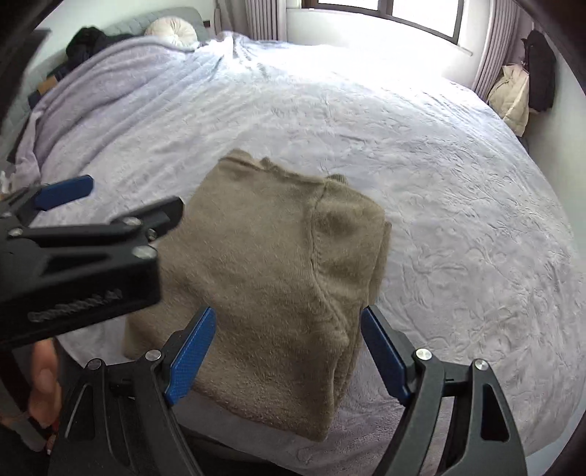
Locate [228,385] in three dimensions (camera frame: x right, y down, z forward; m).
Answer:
(-0.041, 0.092, 0.129)

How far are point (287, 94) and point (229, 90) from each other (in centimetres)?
21.0

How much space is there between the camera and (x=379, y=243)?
0.642 feet

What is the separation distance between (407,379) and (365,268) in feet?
0.399

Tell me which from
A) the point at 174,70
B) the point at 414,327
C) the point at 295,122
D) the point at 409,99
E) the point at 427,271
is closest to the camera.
the point at 414,327

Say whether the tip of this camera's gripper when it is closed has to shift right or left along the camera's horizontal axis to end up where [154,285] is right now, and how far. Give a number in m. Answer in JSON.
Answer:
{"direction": "left", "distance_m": 0.046}

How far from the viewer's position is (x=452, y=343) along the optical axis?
0.166 m

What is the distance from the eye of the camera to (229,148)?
0.355m

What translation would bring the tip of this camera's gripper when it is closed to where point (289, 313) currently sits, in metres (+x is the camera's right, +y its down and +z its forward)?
(0.000, 0.010, 0.026)

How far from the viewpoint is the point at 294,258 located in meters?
0.192

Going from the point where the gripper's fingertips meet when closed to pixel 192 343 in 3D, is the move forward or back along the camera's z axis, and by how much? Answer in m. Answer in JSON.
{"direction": "back", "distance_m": 0.047}

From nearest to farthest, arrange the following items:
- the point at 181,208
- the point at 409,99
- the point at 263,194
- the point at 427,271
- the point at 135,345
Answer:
the point at 181,208 → the point at 135,345 → the point at 427,271 → the point at 263,194 → the point at 409,99

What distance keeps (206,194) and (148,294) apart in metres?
0.198

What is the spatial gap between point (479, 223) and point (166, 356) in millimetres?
386

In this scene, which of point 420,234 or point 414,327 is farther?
point 420,234

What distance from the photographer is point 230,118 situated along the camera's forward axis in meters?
0.426

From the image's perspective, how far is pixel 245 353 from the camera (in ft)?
0.471

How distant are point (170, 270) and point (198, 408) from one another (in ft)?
0.418

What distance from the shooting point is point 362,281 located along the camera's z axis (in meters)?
0.171

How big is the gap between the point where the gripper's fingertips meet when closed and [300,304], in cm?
3.0

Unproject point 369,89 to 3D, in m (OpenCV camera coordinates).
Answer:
(0.246, -0.479, 0.520)

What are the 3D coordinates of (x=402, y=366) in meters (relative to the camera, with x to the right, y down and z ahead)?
(0.041, 0.043, 0.066)

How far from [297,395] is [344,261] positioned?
11.1 centimetres

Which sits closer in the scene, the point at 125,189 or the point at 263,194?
the point at 263,194

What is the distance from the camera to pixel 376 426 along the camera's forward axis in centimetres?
13.6

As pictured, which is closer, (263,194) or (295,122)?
(263,194)

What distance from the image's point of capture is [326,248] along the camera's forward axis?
19.6cm
